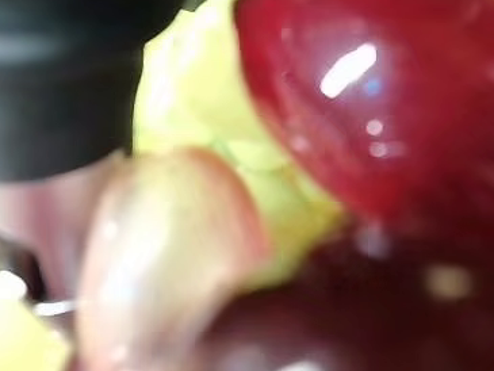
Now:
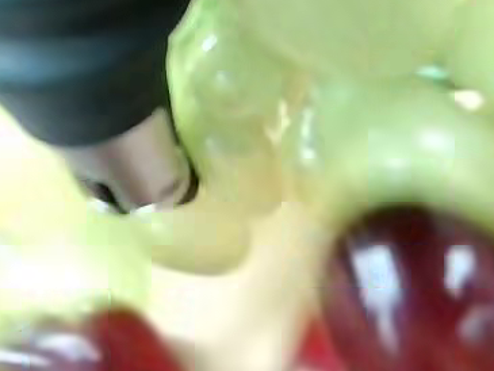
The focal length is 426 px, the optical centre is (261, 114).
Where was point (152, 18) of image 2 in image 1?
on the gripper
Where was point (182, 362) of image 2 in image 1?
out of view
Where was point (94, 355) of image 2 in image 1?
out of view
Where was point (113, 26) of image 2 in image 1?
on the gripper
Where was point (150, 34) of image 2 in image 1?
on the gripper
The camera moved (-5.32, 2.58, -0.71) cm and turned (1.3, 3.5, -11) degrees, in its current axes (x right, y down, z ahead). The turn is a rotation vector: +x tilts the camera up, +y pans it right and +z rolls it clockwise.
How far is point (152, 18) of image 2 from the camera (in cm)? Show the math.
Same point in image 1: it moves with the camera, so can't triangulate
Depth: about 6.1 cm
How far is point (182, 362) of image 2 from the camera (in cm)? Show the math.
Same point in image 1: out of view, so can't triangulate
Depth: about 11.3 cm
